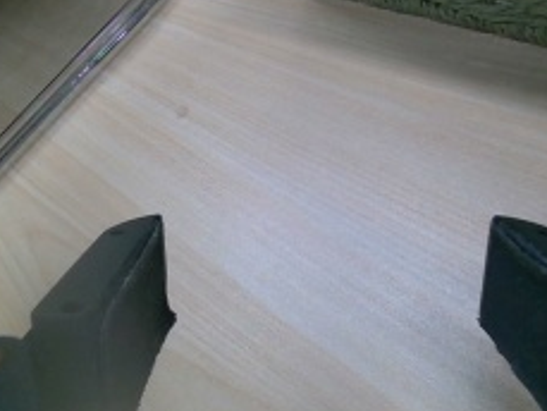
The range from the camera to the point at 486,376 is 12.5 centimetres.
Straight-line distance, the point at 10,96 to the point at 304,63: 17.1 centimetres.
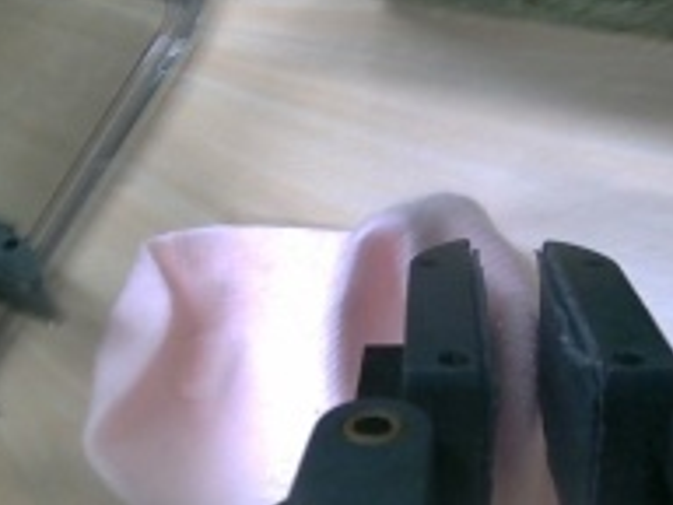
The range from the camera to the point at 170,324 is 20.4 centimetres.
Straight-line distance, the point at 510,313 to the sock at 229,366: 10.6 centimetres.
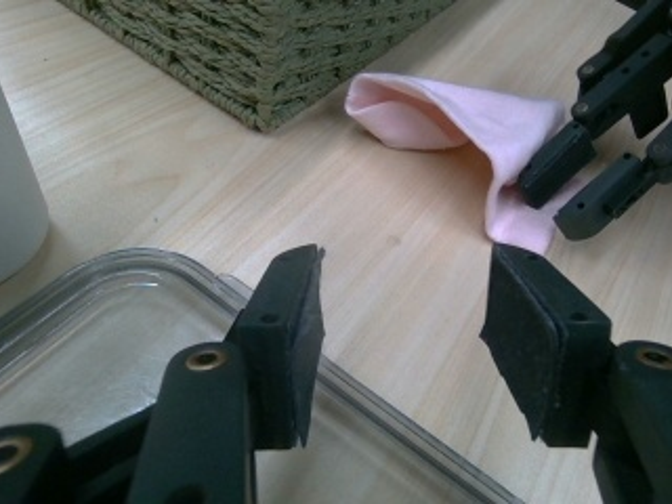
The range from the camera to the pink sock at 463,116 is 19.7 centimetres.
Straight-line distance, the green wicker basket at 263,51 to the pink sock at 463,116: 8.8 centimetres.
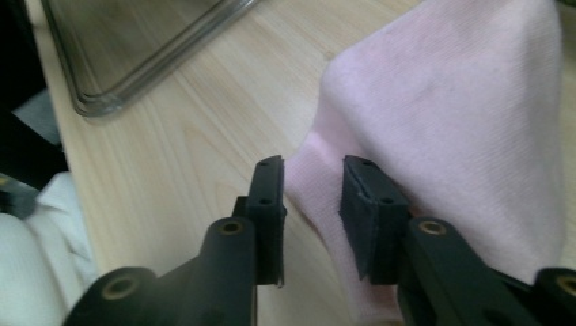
The range from the camera to the point at 563,122 is 10.2 centimetres.
Straight-line distance, the point at 309,160 to the point at 281,304: 5.3 centimetres.
